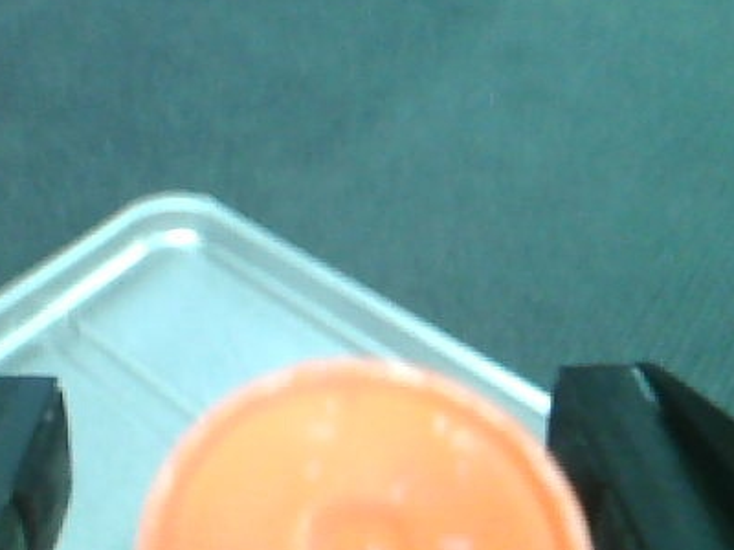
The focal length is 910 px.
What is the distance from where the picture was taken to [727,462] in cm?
8.8

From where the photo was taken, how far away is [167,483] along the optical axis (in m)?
0.09

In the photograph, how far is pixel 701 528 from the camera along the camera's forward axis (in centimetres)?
8.6

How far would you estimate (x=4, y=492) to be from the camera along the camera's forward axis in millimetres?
85

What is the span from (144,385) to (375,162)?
0.319 ft

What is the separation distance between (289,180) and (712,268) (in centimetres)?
11.1

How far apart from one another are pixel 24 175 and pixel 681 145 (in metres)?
0.19

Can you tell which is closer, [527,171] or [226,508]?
[226,508]

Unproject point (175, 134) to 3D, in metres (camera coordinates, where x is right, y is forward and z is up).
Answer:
(-0.057, 0.264, 0.042)

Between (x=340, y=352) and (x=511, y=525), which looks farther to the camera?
(x=340, y=352)

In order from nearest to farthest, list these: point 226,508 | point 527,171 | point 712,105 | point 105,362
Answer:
point 226,508, point 105,362, point 527,171, point 712,105

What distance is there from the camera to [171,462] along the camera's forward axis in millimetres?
94

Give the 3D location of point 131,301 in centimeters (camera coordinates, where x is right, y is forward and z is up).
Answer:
(-5.6, 21.5, -0.6)

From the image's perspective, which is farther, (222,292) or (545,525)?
(222,292)

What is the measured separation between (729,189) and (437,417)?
184 mm

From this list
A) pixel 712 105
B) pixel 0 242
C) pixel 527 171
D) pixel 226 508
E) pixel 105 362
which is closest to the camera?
pixel 226 508

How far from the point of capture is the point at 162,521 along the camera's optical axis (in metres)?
0.09

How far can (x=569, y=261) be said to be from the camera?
0.764 feet

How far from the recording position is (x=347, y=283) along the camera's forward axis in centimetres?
21.5

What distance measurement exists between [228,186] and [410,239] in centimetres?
5.4

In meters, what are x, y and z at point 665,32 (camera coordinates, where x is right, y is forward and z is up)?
(0.102, 0.313, 0.083)

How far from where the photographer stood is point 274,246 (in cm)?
22.1
